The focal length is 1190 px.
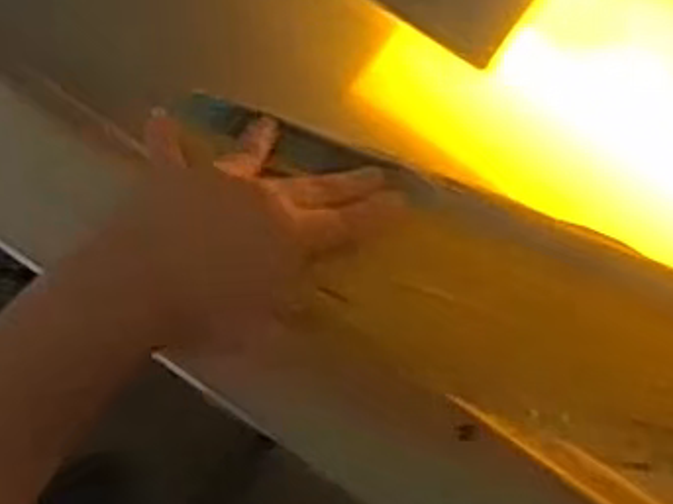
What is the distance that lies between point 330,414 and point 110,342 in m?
0.245

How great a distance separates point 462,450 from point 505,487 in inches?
1.40

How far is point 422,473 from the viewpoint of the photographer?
2.460ft

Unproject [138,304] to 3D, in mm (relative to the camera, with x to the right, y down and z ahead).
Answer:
(-88, 24, 537)

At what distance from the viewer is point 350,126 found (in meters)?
0.975

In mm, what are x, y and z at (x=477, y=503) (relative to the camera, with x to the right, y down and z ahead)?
(87, 155, 733)

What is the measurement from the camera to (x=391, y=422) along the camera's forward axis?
74.7 cm

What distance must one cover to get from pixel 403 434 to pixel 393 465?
0.069ft

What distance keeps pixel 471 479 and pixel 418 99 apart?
0.366 m

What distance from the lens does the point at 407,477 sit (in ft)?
2.467

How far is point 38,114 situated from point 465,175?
0.409 meters

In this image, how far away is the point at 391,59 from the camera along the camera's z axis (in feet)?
3.195

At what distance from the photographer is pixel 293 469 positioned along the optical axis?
0.632m

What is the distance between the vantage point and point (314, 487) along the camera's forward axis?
0.626m

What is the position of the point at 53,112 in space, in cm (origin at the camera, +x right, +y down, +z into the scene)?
(-16.5, -8.2, 71.1)

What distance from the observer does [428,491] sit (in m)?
0.748

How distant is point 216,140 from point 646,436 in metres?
0.268

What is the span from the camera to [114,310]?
529 millimetres
